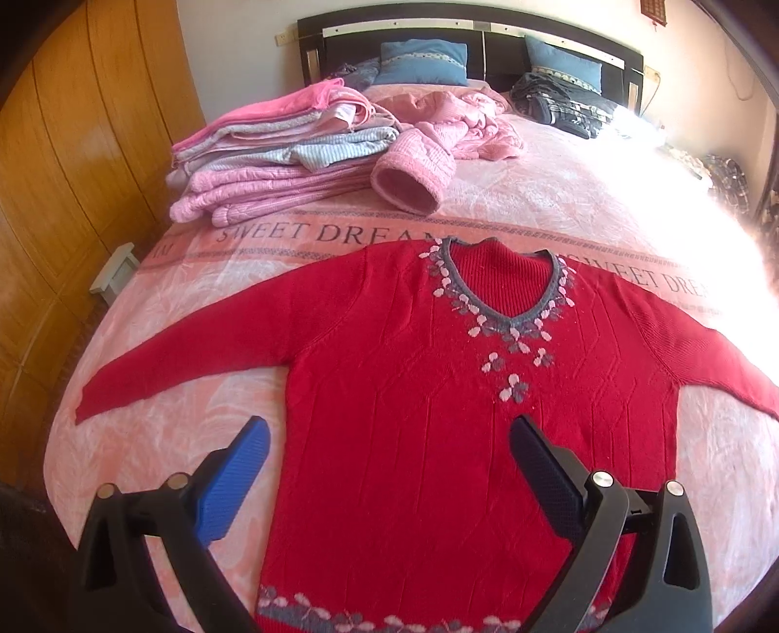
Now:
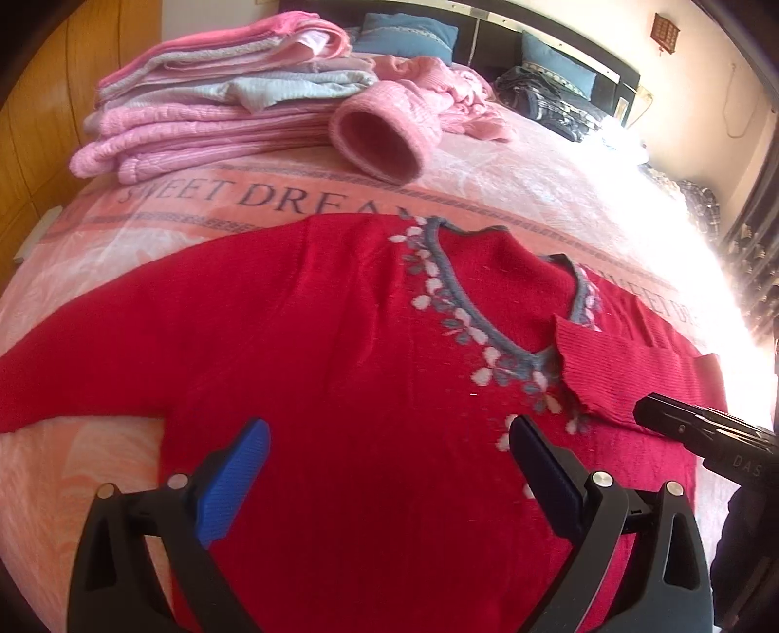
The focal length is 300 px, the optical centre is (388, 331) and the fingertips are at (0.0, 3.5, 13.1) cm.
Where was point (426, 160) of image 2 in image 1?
[441, 195]
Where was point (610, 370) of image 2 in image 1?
[576, 328]
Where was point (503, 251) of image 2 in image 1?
[494, 255]
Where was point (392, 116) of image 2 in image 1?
[412, 169]
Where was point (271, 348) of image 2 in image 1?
[350, 324]
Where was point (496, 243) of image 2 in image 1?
[489, 250]
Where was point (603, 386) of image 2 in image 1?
[568, 337]
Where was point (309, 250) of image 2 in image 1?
[369, 267]
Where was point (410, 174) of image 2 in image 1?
[432, 207]
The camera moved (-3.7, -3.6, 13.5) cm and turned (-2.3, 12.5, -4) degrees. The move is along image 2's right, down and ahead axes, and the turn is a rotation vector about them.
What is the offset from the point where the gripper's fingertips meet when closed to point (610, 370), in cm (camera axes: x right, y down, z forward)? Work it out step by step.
Same point in image 1: (576, 328)
Lens distortion: too large to triangulate
Estimated depth ≈ 19.1 cm
Right of the camera ≈ 17.8 cm
Down from the camera ≈ 3.2 cm
Offset = (right, down, depth) - fingertips = (17.8, 3.2, 19.1) - (0.0, 3.5, 13.1) = (17.8, -0.3, 6.0) cm
Would the fingertips close on that exact spot? no
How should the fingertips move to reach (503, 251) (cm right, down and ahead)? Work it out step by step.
Same point in image 1: (494, 255)
Lens distortion: small
Without the rotation = (494, 255) rotated by (2.3, -12.5, 4) degrees = (430, 251)
Shift in x = 430 - 503 = -73 px
Pixels from centre = 430 - 388 = 42 px
Depth = (focal length * move right - pixels from centre * move ahead) / shift = (300 * (-3.7) - 42 * 13.5) / (-73) = (-1110 - 567) / (-73) = -1677 / (-73) = 23.0 cm
Right of the camera ≈ 9.5 cm
Down from the camera ≈ -6.6 cm
Offset = (right, down, depth) - fingertips = (9.5, -6.6, 23.0) - (0.0, 3.5, 13.1) = (9.5, -10.1, 9.9) cm
Would the fingertips close on that exact spot? no
